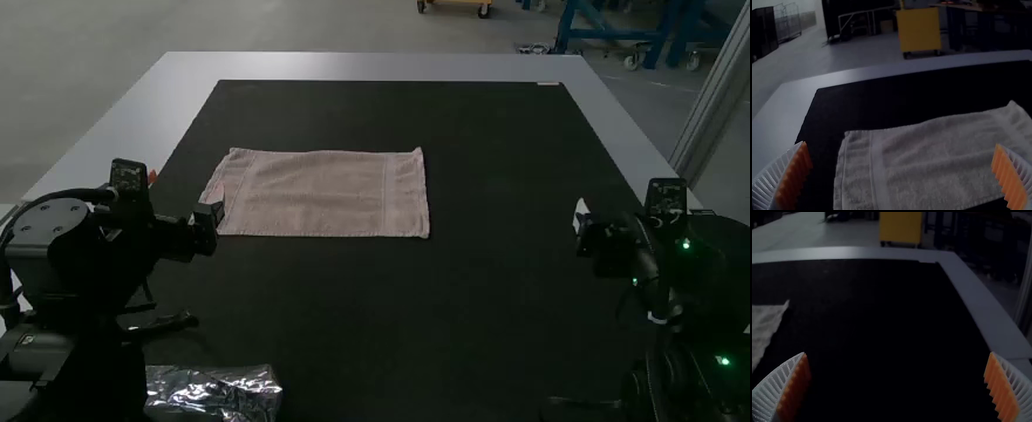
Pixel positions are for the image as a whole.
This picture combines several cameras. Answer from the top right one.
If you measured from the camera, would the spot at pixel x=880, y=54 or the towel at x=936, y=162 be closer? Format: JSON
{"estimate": "towel at x=936, y=162"}

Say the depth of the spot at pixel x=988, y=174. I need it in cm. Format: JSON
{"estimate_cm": 37.0}

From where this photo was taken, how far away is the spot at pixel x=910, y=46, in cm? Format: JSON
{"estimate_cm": 377.9}

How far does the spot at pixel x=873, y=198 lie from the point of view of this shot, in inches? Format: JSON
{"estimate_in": 14.0}

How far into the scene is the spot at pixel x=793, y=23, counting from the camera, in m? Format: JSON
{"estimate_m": 6.458}

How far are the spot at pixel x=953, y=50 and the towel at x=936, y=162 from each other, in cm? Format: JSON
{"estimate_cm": 388.6}

